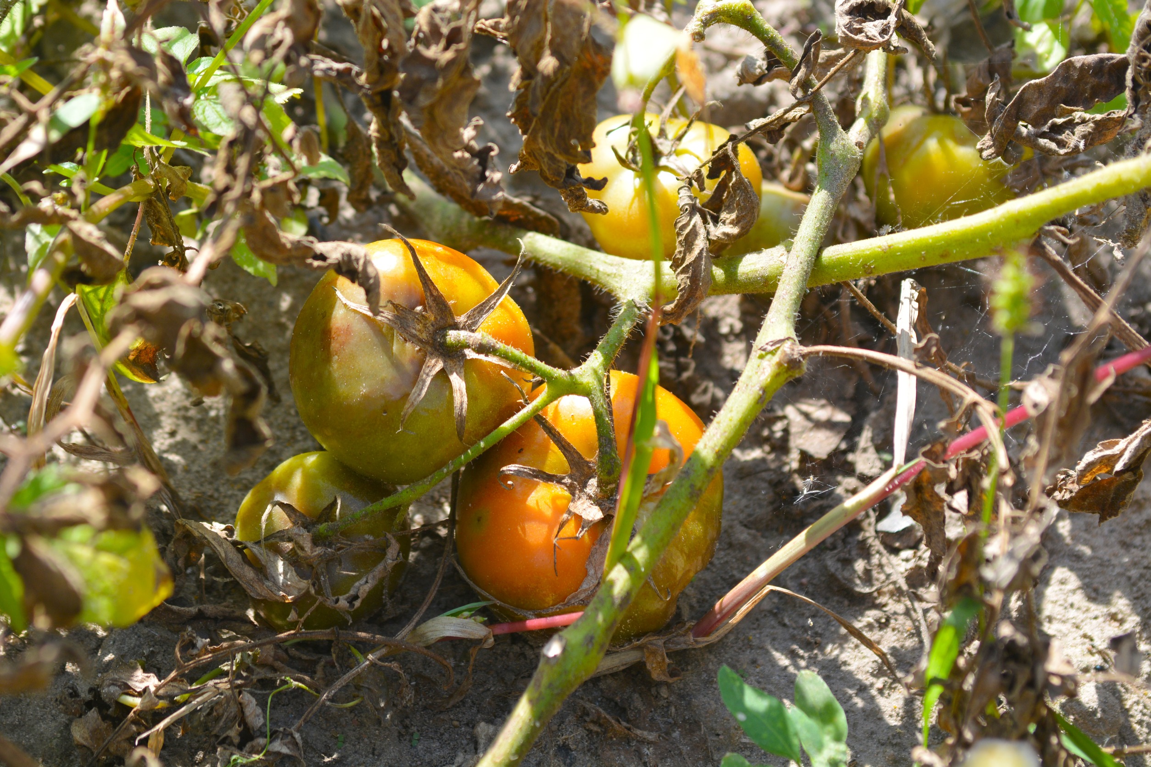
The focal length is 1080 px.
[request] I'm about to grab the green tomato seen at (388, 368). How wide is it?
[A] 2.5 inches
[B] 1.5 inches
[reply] A
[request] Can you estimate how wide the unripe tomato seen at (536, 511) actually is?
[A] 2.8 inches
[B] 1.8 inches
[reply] A
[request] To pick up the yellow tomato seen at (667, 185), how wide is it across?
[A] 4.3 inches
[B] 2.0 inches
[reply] B
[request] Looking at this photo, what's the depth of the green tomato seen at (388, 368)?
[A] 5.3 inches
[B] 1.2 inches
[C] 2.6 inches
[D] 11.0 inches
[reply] D
